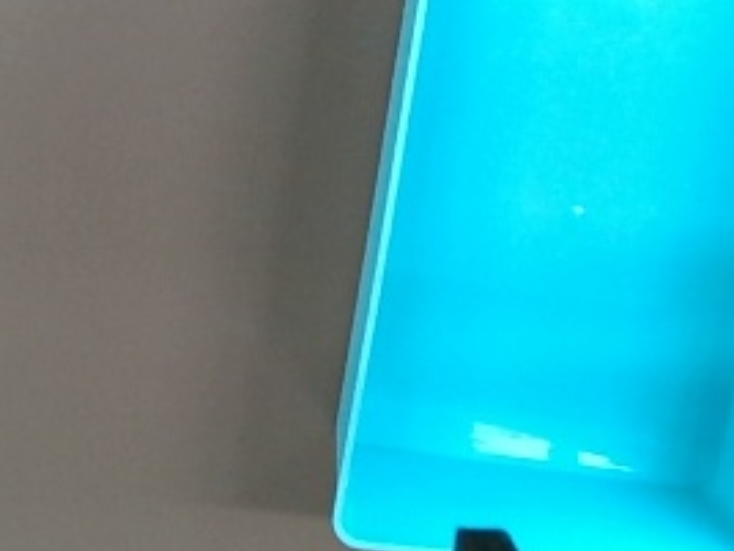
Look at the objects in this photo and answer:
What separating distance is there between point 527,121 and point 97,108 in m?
0.233

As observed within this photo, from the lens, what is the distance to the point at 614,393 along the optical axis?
631mm

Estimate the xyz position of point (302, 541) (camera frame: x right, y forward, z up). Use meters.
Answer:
(-0.039, 0.635, -0.153)

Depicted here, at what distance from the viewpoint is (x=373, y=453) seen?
61.9 cm

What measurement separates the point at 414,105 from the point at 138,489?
27.0 centimetres

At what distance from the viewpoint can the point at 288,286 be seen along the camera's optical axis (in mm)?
594

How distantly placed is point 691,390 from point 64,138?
37.9 centimetres

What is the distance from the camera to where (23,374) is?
59.0 cm

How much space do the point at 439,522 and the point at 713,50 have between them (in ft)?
0.944

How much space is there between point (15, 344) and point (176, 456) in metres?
0.113

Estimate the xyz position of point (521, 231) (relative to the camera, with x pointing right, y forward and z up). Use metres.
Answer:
(0.083, 0.601, 0.025)

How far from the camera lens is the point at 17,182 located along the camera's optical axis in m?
0.561

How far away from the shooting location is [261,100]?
0.565m

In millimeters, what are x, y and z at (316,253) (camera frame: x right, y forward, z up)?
(-29, 590, 13)

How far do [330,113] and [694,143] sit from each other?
0.199 meters

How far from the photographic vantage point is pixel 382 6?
1.836ft

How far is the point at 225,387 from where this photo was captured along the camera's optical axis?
60.5 cm

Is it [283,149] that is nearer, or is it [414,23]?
[414,23]

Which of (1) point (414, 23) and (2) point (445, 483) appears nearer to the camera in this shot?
(1) point (414, 23)

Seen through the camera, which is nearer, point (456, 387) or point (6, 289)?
point (6, 289)

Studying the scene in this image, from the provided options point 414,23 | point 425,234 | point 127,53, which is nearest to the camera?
point 414,23

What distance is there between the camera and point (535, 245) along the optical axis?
23.76 inches

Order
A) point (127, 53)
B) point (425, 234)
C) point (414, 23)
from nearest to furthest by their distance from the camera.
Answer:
1. point (414, 23)
2. point (127, 53)
3. point (425, 234)
